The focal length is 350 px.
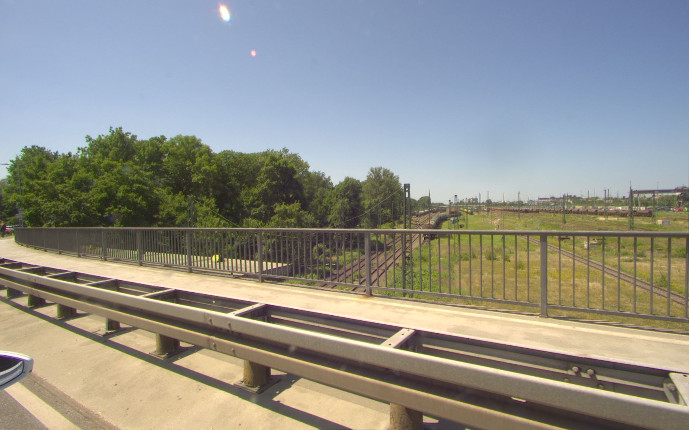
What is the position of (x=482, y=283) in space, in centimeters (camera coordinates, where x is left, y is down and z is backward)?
(-1699, 737, -4358)

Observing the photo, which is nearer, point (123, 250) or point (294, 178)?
point (123, 250)

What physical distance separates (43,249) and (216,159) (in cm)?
5645

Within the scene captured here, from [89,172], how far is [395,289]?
136 feet

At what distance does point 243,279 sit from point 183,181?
71.5 m

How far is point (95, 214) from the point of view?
3883cm

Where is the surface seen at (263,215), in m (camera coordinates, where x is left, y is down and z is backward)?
(15.73, -1.08, -67.83)

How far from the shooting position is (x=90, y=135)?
200ft

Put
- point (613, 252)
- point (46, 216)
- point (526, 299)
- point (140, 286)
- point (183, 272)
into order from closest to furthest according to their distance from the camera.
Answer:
point (140, 286) → point (183, 272) → point (526, 299) → point (46, 216) → point (613, 252)

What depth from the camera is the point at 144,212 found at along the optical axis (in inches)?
2076

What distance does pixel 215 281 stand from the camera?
6.96 metres

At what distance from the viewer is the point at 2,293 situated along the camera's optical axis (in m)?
6.78

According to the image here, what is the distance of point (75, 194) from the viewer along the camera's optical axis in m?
38.3

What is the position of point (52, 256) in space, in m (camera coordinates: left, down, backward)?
(10.59, 1.21, -12.75)

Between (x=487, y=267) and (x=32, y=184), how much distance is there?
206ft

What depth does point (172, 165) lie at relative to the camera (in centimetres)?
6346

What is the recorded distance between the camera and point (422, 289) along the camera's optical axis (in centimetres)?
3750

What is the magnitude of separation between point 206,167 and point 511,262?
2134 inches

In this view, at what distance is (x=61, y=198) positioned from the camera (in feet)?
143

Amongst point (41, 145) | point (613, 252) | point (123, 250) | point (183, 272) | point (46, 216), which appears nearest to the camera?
point (183, 272)

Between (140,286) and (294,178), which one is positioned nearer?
(140,286)

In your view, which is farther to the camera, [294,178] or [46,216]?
[294,178]

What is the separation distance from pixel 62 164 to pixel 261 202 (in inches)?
1196
